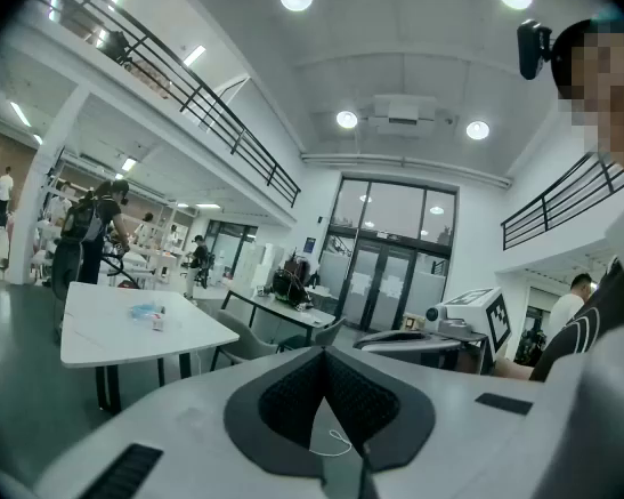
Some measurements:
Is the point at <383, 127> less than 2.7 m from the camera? no
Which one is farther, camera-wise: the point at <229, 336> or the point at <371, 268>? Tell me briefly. Looks like the point at <371, 268>.
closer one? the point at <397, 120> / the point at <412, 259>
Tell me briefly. Looks like the point at <397, 120>.
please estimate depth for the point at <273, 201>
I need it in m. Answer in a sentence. It's about 4.30 m away.
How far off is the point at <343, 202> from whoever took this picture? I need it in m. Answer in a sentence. I'd say 5.26 m.
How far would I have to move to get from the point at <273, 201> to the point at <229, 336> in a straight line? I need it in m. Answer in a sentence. It's about 3.99 m.
